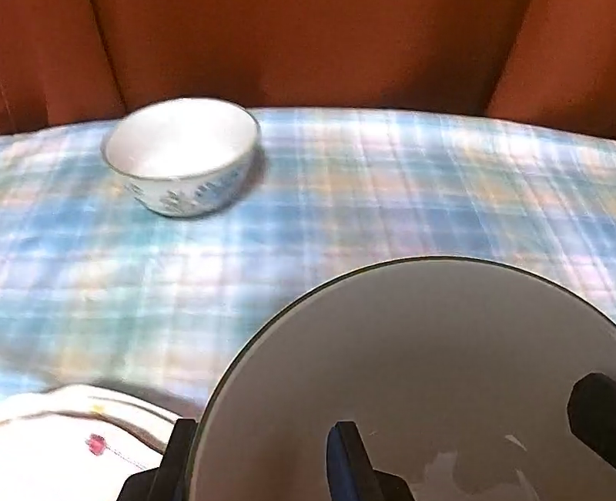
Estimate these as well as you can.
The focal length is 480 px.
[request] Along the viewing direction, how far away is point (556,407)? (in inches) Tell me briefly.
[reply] That's 4.5 inches.
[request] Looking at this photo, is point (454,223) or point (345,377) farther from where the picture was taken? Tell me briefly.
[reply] That would be point (454,223).
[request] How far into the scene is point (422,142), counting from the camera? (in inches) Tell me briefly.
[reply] Close to 19.1 inches.
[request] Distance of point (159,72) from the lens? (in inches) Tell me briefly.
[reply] About 18.3 inches from the camera.
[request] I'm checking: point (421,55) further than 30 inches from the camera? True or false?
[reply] false
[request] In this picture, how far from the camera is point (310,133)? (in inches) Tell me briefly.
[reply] Estimated at 18.9 inches.
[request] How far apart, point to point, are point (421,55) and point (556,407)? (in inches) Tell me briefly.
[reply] Roughly 17.7 inches in a straight line.
